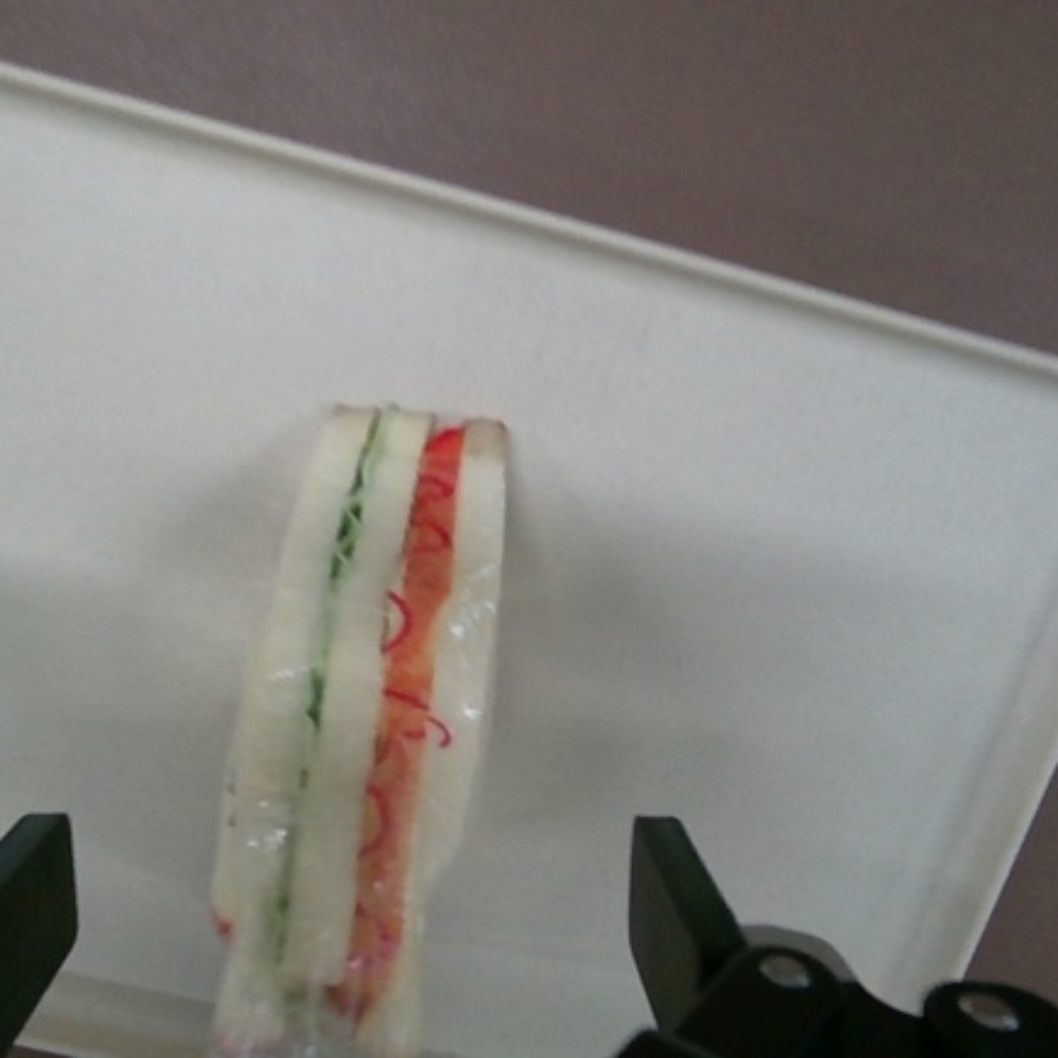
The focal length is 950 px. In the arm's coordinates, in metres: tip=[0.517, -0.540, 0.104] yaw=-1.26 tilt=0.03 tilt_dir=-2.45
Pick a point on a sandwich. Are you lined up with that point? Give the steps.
Sandwich: pixel (364, 708)
Spot straight below the gripper: (370, 743)
Gap right in the picture: about -0.001 m
Gap up in the picture: about 0.007 m
Picture right, in the arm's axes = (cos(yaw), sin(yaw)) = (cos(-1.26), sin(-1.26)) = (0.306, -0.952)
Picture up, in the arm's axes = (-sin(yaw), cos(yaw)) = (0.952, 0.306)
Move = gap right * picture right + gap up * picture up = -0.001 * (0.306, -0.952) + 0.007 * (0.952, 0.306) = (0.006, 0.003) m
Target = tip + move = (0.517, -0.540) + (0.006, 0.003) = (0.523, -0.537) m
Length of the move = sqrt(0.006^2 + 0.003^2) = 0.007 m
Lined up (within 0.02 m)? 0.007 < 0.02, so yes
